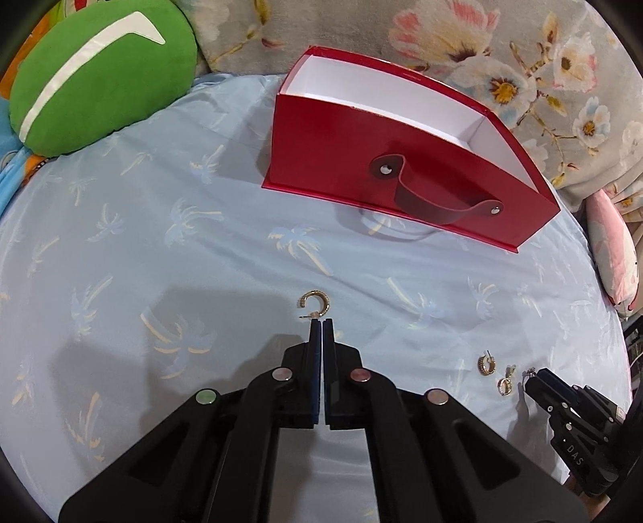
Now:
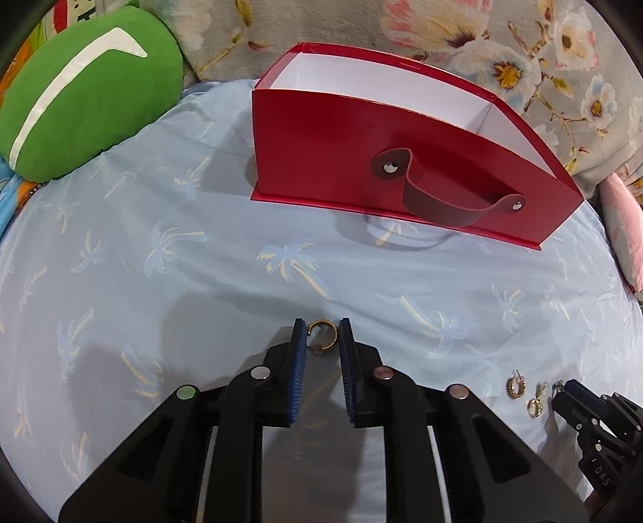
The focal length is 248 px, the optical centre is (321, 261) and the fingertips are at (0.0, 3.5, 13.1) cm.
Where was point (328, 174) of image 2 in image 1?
[331, 171]
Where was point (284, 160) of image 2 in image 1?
[295, 156]
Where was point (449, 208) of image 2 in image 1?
[434, 208]
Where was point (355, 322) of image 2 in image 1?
[350, 295]
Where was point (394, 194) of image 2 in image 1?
[387, 193]
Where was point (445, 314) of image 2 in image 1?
[425, 296]
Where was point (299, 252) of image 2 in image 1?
[304, 234]
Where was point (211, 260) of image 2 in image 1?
[229, 237]
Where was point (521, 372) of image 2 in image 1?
[491, 353]
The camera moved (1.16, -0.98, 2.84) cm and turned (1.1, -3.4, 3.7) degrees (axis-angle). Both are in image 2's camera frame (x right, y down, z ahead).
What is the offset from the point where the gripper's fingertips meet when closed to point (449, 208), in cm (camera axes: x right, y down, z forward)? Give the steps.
Match in image 1: (434, 208)
Lens distortion: too large to triangulate
Depth ≈ 13.8 cm
Right of the camera ≈ 8.0 cm
Down from the camera ≈ -3.3 cm
Offset = (right, down, depth) − fingertips = (8.0, -3.3, 13.8) − (0.0, 3.5, 13.1) = (8.0, -6.8, 0.7) cm
Is that point where the fingertips would close? no
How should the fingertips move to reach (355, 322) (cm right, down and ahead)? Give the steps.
Match in image 1: (350, 295)
Lens distortion: small
Corrected for the turn = (350, 295) rotated by (-1.1, 3.4, -3.7) degrees = (367, 298)
Disparity in y = 298 − 322 = -24 px
Pixels from centre = 298 − 261 = 37 px
Depth = (focal length × move down − pixels from centre × move ahead) ÷ disparity = (248 × (-0.98) − 37 × 2.84) ÷ (-24) = (-243.04 − 105.08) ÷ (-24) = -348.12 ÷ (-24) = 14.5 cm
Right of the camera ≈ 2.1 cm
Down from the camera ≈ 3.7 cm
Offset = (right, down, depth) − fingertips = (2.1, 3.7, 14.5) − (0.0, 3.5, 13.1) = (2.1, 0.2, 1.4) cm
Is that point where the fingertips would close? maybe
